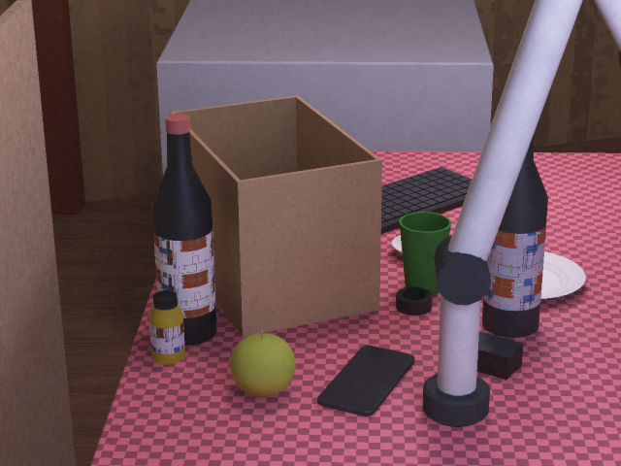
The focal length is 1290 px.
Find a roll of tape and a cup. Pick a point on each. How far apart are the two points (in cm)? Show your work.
Roll of tape: pixel (413, 301), depth ≈ 175.5 cm
Cup: pixel (422, 247), depth ≈ 177.4 cm
Offset in the image plane ≈ 7.5 cm
Depth offset = 177.4 - 175.5 = 1.9 cm
Straight-line distance = √(offset in the image plane² + depth offset²) = √(7.5² + 1.9²) = 7.7 cm
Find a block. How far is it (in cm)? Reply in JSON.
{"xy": [499, 355], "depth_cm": 159.1}
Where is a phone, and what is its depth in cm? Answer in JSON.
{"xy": [366, 381], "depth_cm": 158.2}
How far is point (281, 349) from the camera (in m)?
1.541
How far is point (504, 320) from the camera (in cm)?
169.1
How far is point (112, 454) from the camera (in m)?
1.453
